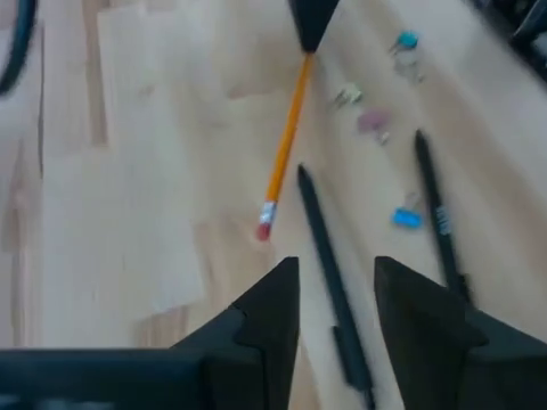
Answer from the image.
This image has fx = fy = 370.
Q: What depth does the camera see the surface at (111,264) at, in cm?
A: approximately 22.1 centimeters
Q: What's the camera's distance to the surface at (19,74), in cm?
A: approximately 30.5 centimeters
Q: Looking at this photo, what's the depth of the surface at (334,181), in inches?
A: approximately 9.4 inches
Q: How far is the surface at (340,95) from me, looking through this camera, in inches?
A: approximately 10.8 inches
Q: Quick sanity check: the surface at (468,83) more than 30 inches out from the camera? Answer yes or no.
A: no
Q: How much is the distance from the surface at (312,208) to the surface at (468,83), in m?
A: approximately 0.168 meters
